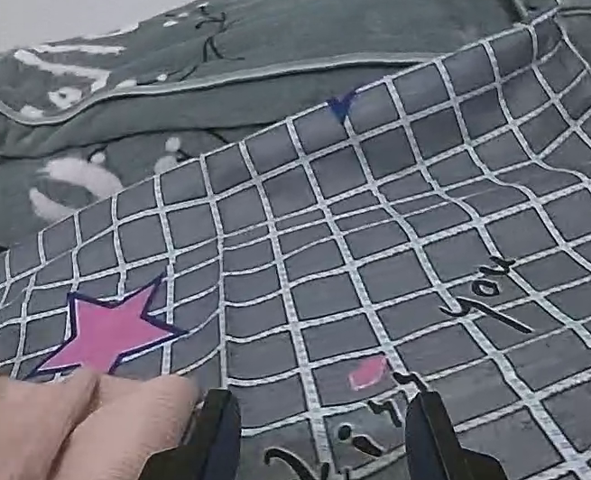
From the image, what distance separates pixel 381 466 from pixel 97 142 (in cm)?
42.1

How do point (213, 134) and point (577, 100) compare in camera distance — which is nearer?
point (577, 100)

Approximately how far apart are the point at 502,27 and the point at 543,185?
0.180m

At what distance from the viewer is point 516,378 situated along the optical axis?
21.8cm

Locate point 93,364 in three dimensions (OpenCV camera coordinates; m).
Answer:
(-0.134, 0.081, 0.345)

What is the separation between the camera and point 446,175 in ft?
1.384

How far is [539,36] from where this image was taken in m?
0.407

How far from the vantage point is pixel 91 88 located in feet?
1.879

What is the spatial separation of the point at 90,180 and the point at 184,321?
0.712ft

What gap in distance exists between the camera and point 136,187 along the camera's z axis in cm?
46.7

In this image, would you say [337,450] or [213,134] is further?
[213,134]

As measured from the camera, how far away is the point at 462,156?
0.429 meters

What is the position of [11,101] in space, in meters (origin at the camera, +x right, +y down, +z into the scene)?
(-0.305, -0.150, 0.529)

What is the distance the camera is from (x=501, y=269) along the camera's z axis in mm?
308

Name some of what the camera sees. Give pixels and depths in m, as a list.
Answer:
- grey quilt (312, 40): 0.486 m

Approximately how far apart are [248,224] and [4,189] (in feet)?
0.853

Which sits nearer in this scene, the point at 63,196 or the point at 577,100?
the point at 577,100

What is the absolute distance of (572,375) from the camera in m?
0.207
